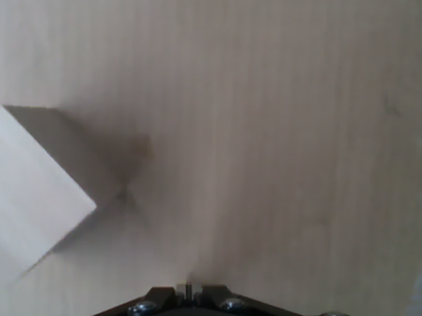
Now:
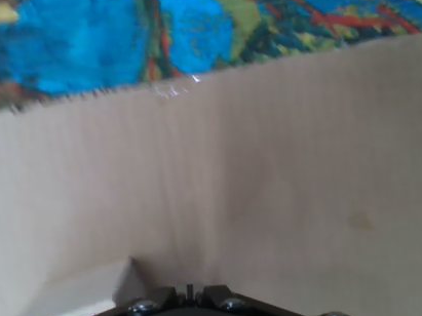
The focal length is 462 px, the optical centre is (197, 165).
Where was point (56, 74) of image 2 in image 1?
out of view
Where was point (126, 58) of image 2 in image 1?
out of view
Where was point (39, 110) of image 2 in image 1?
out of view
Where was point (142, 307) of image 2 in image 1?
on the gripper
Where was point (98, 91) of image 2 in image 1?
out of view
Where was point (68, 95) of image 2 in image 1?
out of view
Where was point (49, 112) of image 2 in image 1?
out of view
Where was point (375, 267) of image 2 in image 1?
[150, 200]
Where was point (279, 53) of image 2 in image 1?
out of view
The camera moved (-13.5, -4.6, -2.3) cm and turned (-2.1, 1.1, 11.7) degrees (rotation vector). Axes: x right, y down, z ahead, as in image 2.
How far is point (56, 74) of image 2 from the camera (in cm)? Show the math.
In image 1: out of view, so can't triangulate
Depth ≈ 27.2 cm
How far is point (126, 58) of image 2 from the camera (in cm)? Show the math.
In image 1: out of view, so can't triangulate
Depth ≈ 27.1 cm
